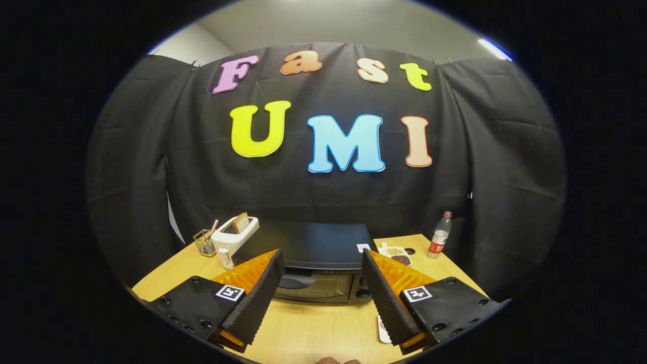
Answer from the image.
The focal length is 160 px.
(1) Now find how far the surface at (285, 165) is from the surface at (442, 259). Answer in a sentence.
Solution: distance from the surface at (442, 259) to the surface at (285, 165) is roughly 80.6 centimeters
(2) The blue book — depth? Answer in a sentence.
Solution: I don't see a blue book.
(3) Checking: how far is the white pop-up toaster from my camera right now? Answer in a sentence.
Solution: In this image, the depth of the white pop-up toaster is roughly 40.3 centimeters.
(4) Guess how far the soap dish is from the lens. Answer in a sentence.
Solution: I can't see the soap dish here.
(5) Which of these two is further from the camera: the surface at (220, 264), the surface at (307, 270)? Answer in a sentence.
Solution: Of the surface at (220, 264) and the surface at (307, 270), the more distant from the viewpoint is the surface at (220, 264).
